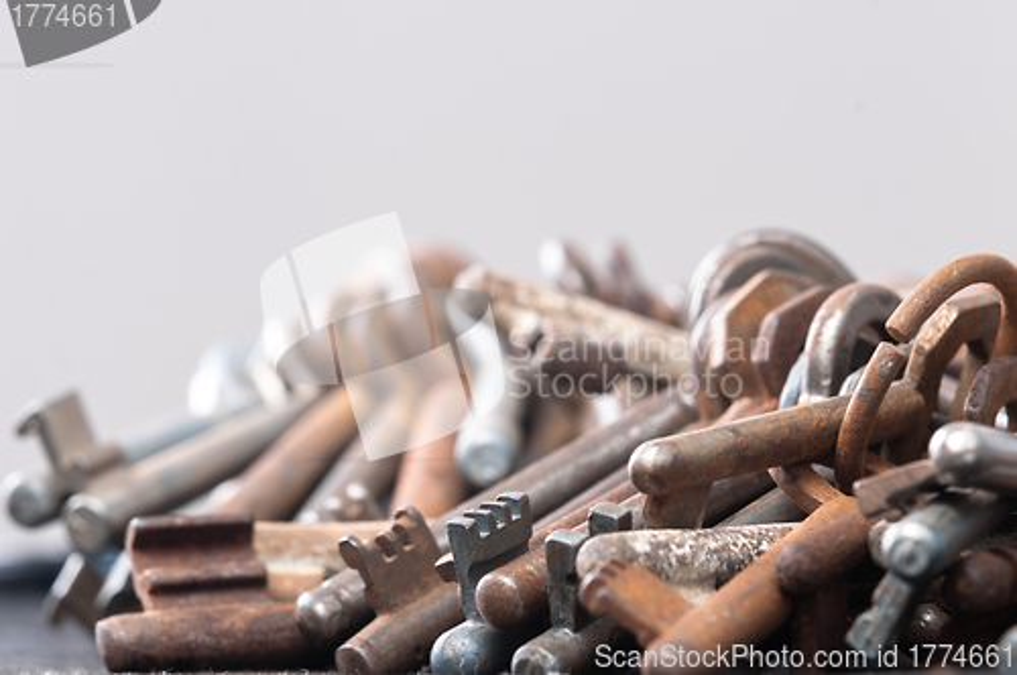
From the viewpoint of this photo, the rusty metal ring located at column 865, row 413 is 163 mm away.
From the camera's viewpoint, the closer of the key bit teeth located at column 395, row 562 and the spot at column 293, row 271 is the key bit teeth located at column 395, row 562.
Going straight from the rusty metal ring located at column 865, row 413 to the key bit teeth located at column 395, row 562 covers 61 mm.
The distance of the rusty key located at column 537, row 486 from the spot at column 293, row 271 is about 49 mm.
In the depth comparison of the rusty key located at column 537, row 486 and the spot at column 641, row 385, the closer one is the rusty key located at column 537, row 486.
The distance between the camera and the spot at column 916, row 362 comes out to 172 mm.
